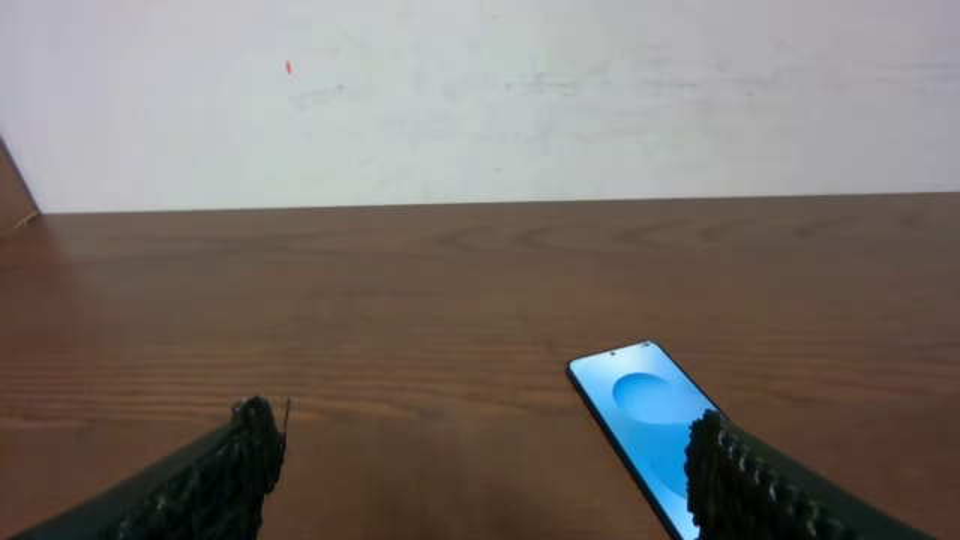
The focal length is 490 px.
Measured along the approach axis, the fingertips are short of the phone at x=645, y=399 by 6.9 in.
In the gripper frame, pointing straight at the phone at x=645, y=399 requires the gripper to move down.
